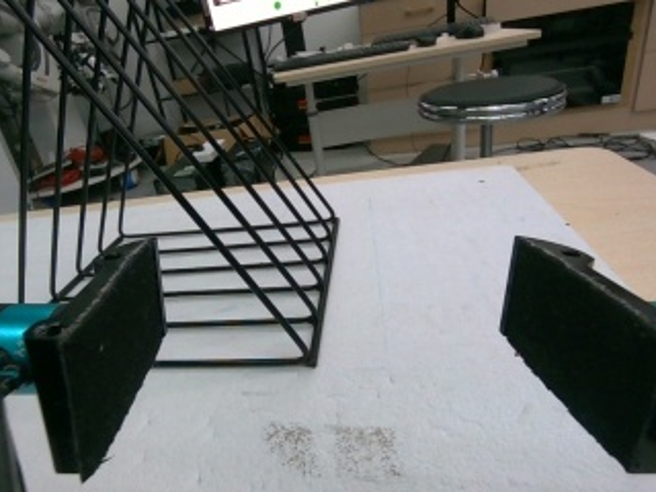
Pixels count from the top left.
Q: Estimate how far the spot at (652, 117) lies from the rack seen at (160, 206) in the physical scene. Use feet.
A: My estimate is 9.1 ft.
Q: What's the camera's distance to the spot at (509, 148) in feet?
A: Estimated at 8.1 ft.
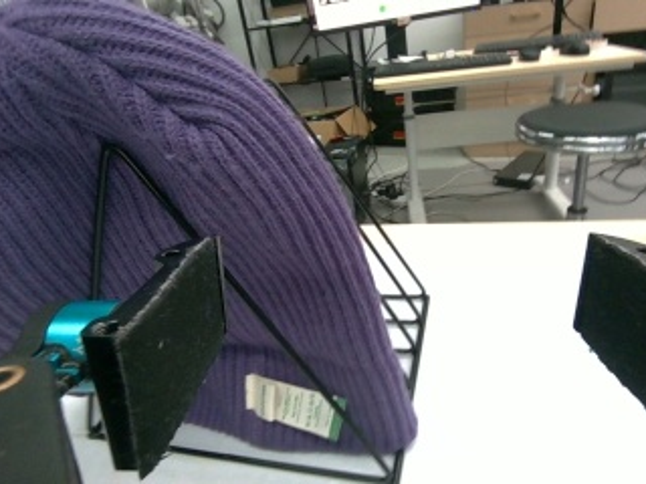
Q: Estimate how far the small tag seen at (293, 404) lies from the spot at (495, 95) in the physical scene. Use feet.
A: My estimate is 8.0 ft.
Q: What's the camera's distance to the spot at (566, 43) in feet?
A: Estimated at 4.6 ft.
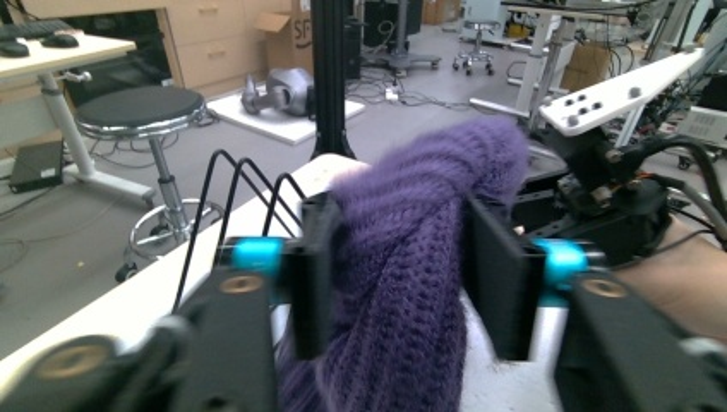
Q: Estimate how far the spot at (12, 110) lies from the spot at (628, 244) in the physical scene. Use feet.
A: My estimate is 6.2 ft.
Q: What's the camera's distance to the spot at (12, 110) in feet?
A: Estimated at 4.5 ft.
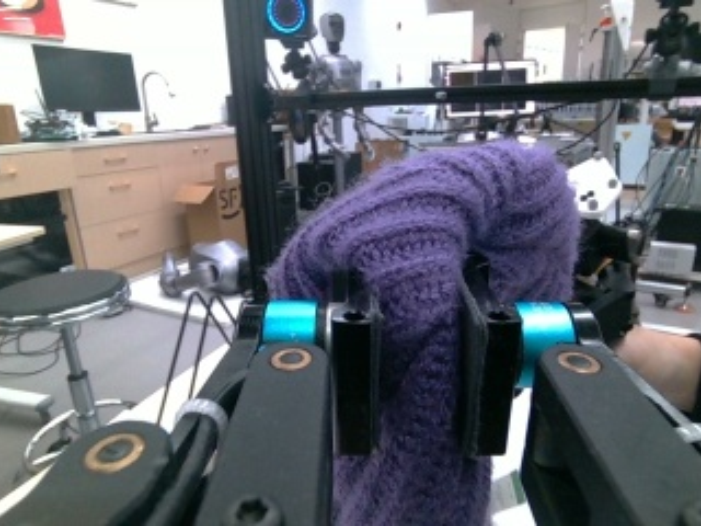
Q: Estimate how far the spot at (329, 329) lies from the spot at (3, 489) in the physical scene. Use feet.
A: My estimate is 5.6 ft.
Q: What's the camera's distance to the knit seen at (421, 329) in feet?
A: Estimated at 0.3 ft.
